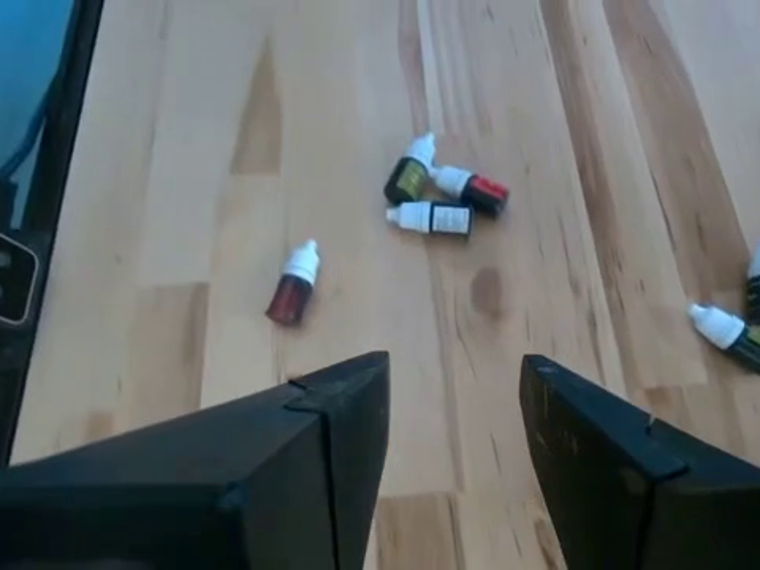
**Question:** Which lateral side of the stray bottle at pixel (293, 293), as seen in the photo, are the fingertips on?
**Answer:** right

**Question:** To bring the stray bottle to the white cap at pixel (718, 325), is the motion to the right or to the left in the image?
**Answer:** right

